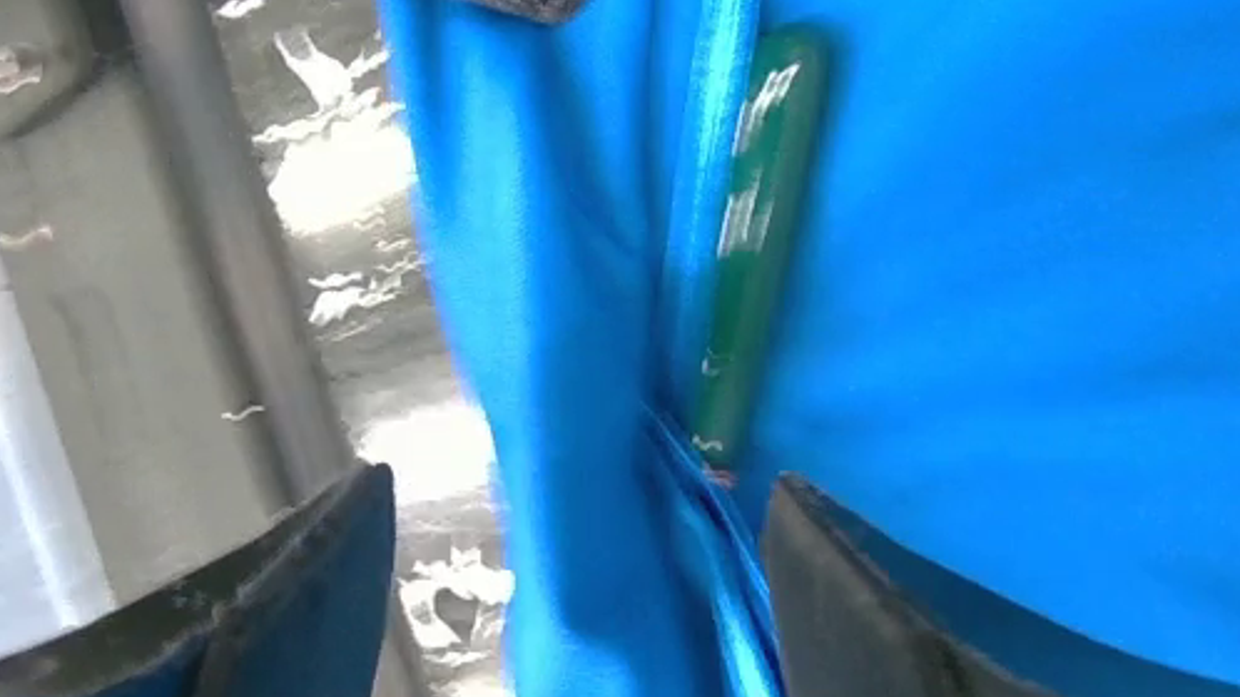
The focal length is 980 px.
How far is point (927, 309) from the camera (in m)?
0.174
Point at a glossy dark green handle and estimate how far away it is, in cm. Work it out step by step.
Location: (788, 83)
Opposite edges: (706, 458), (801, 28)
Size in the image = sqrt((801 - 706)^2 + (458 - 28)^2) = 440 px
Actual size ≈ 8.5 cm
Distance = focal length * actual size / size in the image = 980 * 8.5 / 440 = 18.9 cm
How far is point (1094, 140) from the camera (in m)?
0.154
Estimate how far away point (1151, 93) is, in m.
0.148
